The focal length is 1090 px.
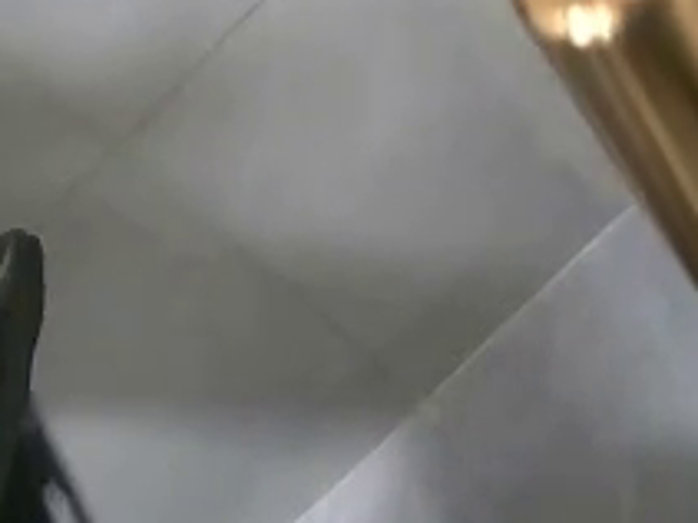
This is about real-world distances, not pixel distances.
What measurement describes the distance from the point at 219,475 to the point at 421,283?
0.781 ft

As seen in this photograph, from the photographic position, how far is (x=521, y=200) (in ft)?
2.76

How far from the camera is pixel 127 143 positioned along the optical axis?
0.68 m

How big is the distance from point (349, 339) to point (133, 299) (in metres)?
0.19

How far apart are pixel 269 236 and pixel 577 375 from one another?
0.28m

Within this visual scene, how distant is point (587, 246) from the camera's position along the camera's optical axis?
0.90 meters

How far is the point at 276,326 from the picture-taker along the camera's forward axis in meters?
0.83

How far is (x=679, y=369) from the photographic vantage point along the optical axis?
2.674 feet

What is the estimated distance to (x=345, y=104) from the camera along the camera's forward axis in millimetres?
727

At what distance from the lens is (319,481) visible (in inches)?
37.83

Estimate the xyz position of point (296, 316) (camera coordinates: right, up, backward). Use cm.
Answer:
(-4.0, -4.2, -82.9)

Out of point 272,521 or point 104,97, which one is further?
point 272,521

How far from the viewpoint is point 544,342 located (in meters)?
0.90

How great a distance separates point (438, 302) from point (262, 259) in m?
0.17

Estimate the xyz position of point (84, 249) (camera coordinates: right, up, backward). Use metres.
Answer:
(-0.174, 0.008, -0.720)

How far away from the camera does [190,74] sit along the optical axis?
67.2cm

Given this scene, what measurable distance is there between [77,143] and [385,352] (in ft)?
1.08

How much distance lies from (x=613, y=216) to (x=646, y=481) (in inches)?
8.66

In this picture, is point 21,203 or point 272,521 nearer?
point 21,203

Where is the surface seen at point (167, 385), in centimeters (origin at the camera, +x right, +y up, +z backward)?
(-13.7, -9.4, -82.4)
